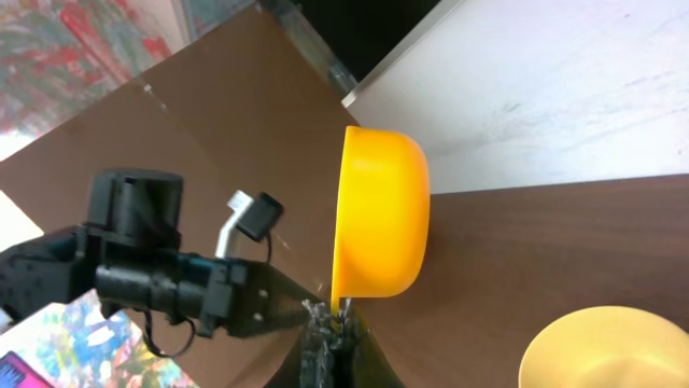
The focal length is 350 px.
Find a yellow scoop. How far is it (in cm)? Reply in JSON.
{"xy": [383, 197], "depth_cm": 10.4}
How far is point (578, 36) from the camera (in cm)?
44.2
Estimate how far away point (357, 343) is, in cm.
6.9
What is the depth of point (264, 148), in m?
0.993
